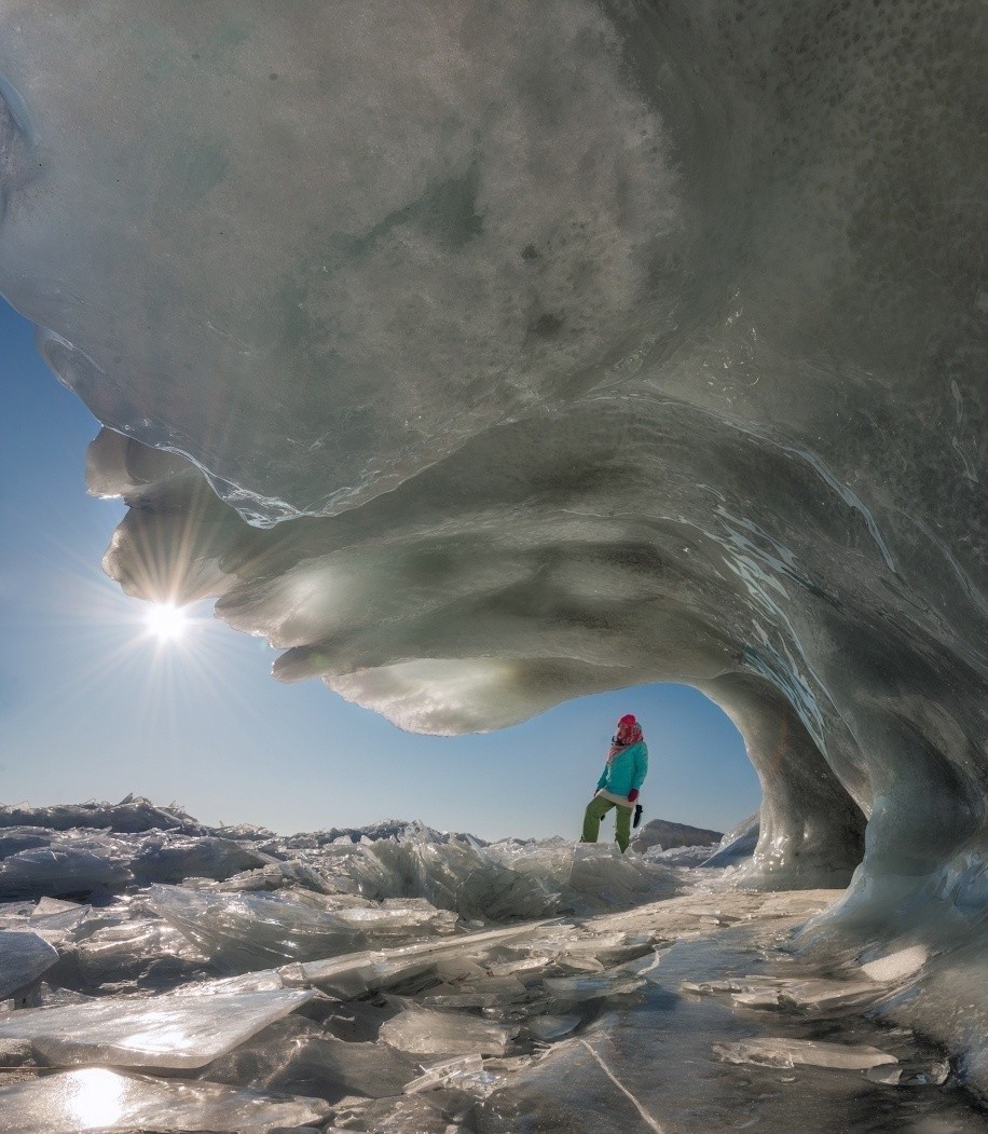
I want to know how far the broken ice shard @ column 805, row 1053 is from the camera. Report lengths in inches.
That's 131.9 inches.

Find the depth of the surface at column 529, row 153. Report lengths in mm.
The surface at column 529, row 153 sits about 4045 millimeters away.

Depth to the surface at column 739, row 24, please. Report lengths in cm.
Its depth is about 397.8 centimeters.

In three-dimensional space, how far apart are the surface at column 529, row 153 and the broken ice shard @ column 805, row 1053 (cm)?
Approximately 334.0 centimeters.

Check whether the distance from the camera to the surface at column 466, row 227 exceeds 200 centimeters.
Yes.

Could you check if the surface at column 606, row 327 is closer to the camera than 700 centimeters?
Yes.

